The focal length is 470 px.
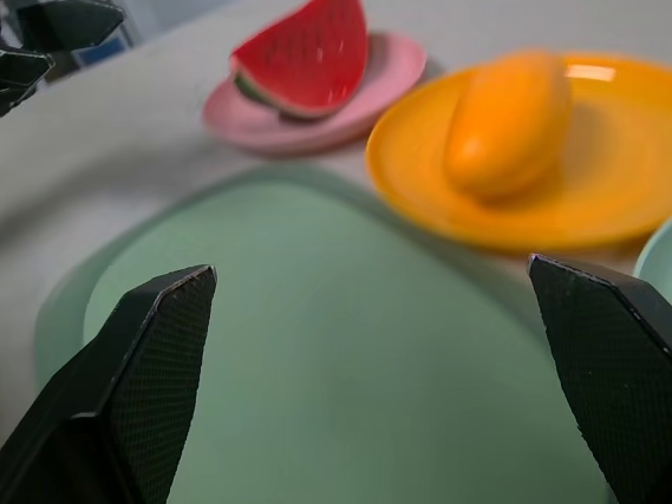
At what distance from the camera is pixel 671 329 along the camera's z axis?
66 mm

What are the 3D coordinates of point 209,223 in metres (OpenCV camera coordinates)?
(-0.083, -0.019, 0.306)

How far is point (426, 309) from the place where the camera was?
0.705ft

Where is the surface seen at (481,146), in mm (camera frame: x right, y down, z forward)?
(68, -49, 217)

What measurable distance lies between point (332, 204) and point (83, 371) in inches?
9.20

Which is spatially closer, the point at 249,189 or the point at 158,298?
the point at 158,298

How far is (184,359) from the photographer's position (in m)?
0.080

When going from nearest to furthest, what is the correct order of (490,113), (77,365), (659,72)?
(77,365) < (490,113) < (659,72)

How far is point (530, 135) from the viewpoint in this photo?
0.215 metres

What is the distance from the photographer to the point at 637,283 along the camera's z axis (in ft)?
0.248

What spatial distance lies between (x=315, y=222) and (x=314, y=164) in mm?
66

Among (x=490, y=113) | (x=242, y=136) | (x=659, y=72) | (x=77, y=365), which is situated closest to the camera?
(x=77, y=365)

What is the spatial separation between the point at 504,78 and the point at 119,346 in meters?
0.229

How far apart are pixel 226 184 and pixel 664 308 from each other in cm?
30.5

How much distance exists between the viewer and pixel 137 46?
0.719m

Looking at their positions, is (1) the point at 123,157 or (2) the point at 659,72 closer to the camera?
(2) the point at 659,72

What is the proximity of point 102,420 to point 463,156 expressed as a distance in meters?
0.197

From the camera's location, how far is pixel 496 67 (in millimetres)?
245

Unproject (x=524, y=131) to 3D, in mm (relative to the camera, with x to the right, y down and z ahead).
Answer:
(87, -56, 215)

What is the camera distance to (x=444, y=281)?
0.224 metres

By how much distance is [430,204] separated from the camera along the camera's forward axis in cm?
25.7

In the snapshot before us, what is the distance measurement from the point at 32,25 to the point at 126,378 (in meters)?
0.305

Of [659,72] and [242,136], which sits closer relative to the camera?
[659,72]
